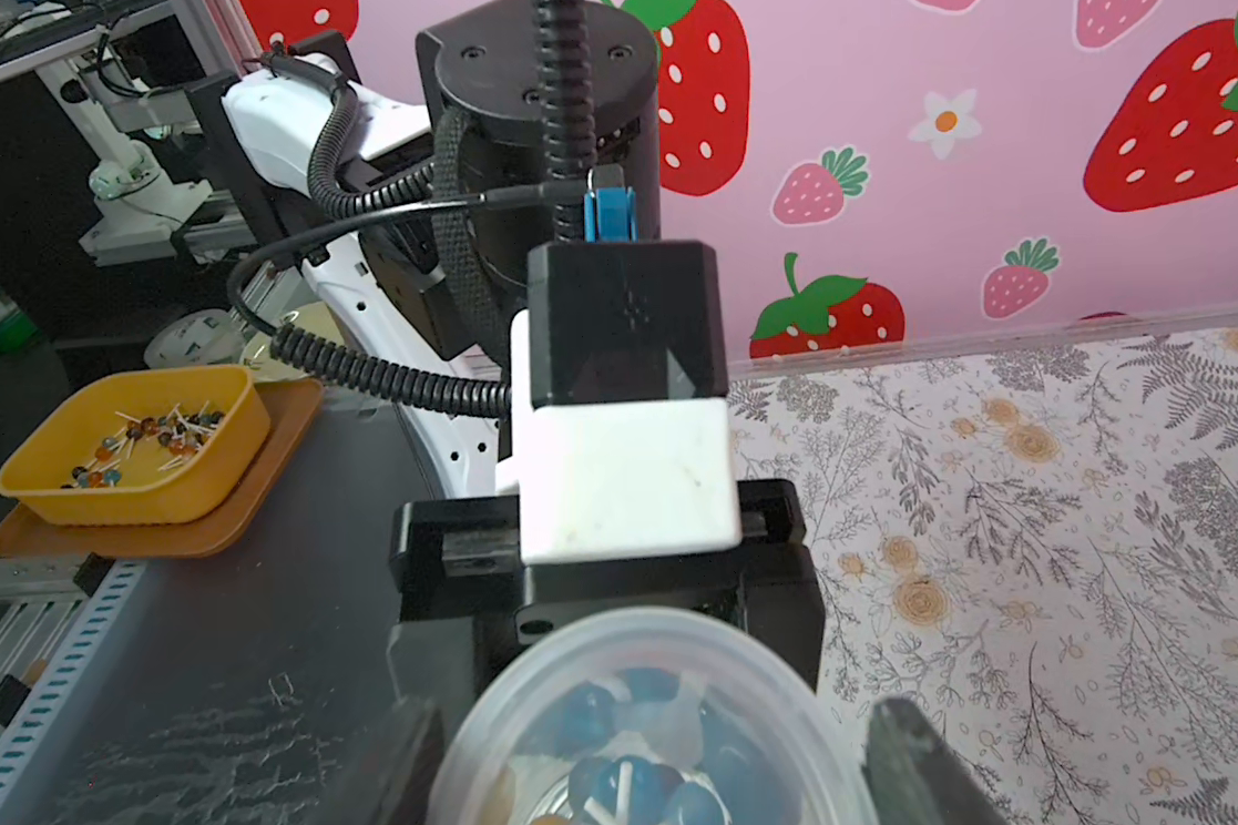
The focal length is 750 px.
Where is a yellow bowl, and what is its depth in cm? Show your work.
Location: (176, 495)
Edges: (9, 457), (264, 440)
Span in the image = √((264 − 9)² + (457 − 440)²) = 256 px
Actual span ≈ 26.4 cm
Distance from the camera = focal length × actual span ÷ span in the image = 750 × 26.4 ÷ 256 = 77.3 cm
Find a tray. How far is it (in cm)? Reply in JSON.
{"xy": [21, 537], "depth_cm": 76.3}
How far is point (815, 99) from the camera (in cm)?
66.5
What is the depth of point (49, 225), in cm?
120.5
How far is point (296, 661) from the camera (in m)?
0.612
